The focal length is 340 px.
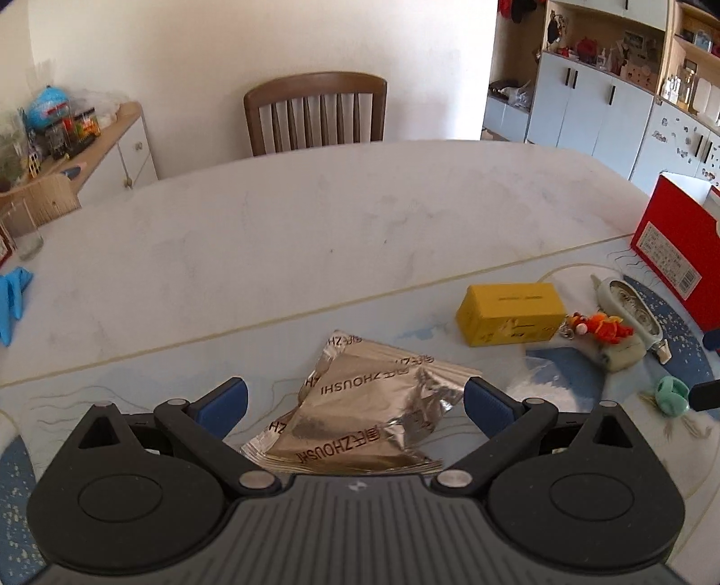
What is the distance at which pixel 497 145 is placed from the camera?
503 millimetres

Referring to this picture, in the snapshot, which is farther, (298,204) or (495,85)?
(495,85)

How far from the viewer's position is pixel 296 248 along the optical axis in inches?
11.45

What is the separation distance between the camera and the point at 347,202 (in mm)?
345

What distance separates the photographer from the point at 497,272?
0.901 ft

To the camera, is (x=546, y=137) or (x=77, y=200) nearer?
(x=77, y=200)

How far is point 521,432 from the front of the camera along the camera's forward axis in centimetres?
7.5

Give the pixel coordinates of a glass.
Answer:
(26, 234)

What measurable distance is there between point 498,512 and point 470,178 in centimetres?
42.1

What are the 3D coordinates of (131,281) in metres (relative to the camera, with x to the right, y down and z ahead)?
(-0.208, -0.017, 0.261)

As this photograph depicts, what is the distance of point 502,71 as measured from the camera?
2.366 metres

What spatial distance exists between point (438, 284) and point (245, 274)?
0.156 meters

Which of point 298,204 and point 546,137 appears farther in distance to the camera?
point 546,137

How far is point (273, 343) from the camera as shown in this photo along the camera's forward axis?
0.221 meters

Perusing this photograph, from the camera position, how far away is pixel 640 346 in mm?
197

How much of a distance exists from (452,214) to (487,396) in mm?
261

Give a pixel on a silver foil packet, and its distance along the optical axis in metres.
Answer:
(373, 409), 0.144 metres

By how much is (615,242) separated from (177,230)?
507 millimetres

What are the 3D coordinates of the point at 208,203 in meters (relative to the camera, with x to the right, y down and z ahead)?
(-0.171, -0.111, 0.350)
